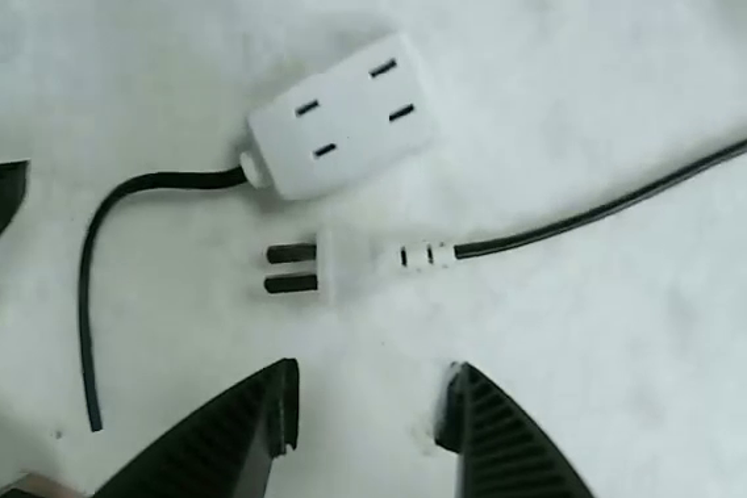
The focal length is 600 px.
physical length of the white outlet socket near 339,114: 5.0 cm.
the white outlet socket near 339,114 real width: 3.2 cm.
camera-to-loose white two-prong plug near 353,259 distance: 18.4 cm.
